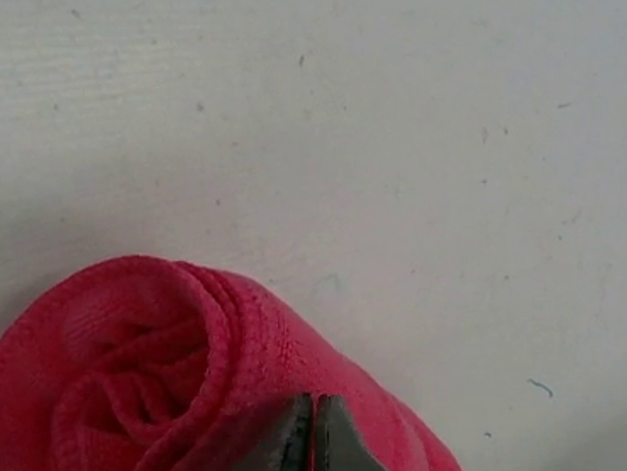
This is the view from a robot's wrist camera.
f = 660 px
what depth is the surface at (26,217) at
0.189 meters
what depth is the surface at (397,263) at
0.270 meters
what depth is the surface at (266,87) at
0.232 meters
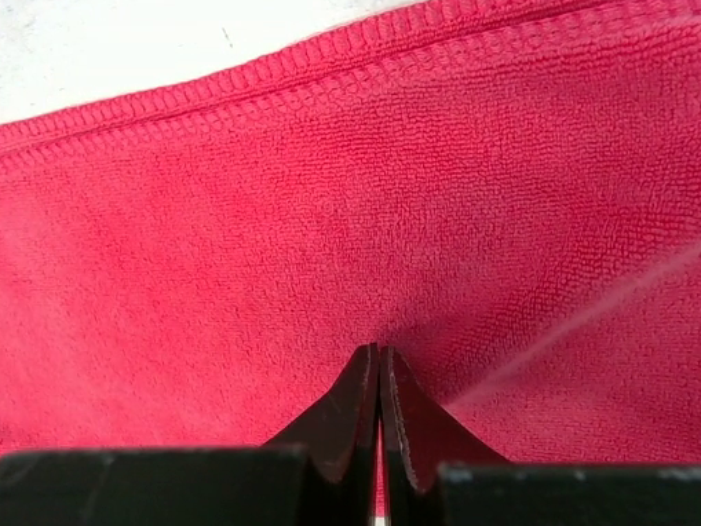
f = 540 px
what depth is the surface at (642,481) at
0.031 meters
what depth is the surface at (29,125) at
0.171 meters
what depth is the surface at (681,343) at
0.123 meters
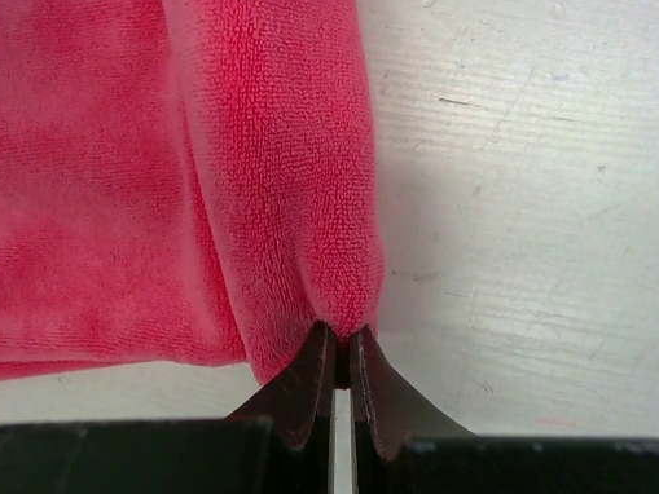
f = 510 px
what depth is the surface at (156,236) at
0.171 meters
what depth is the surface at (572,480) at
0.030 meters
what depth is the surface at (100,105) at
0.169 meters
